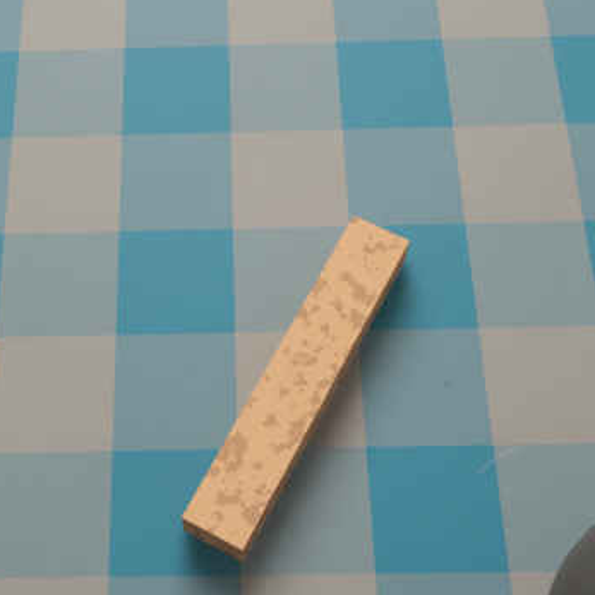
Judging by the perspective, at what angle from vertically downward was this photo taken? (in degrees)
27

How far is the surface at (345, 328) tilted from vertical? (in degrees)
90

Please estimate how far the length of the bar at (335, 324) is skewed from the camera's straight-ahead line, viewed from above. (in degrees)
24

